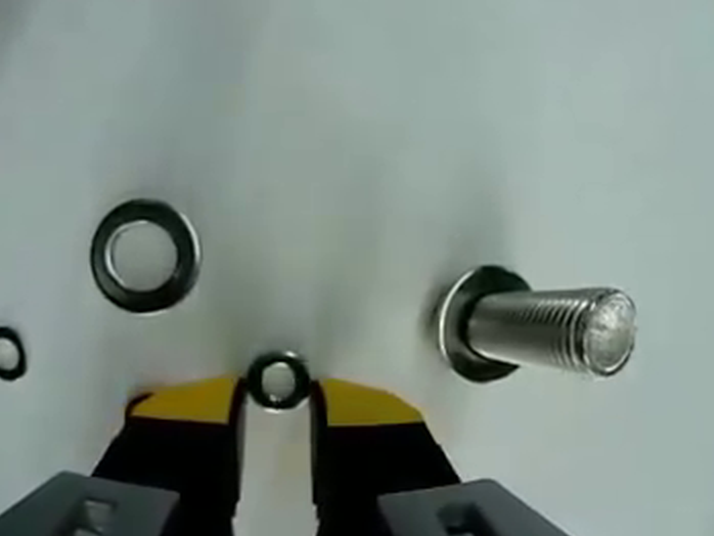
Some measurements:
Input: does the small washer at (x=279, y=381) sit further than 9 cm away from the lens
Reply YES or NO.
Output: YES
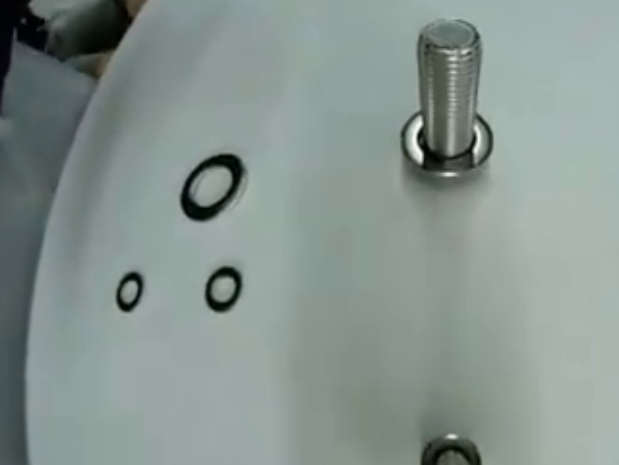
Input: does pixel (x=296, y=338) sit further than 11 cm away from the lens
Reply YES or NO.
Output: YES
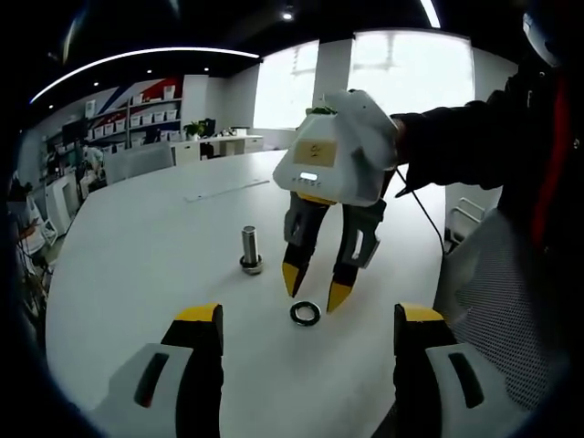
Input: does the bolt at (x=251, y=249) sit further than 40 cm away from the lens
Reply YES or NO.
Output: NO
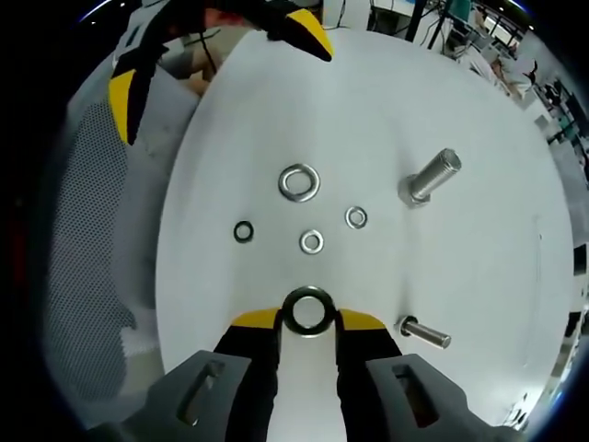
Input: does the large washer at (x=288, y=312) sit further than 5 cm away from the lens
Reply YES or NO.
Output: YES
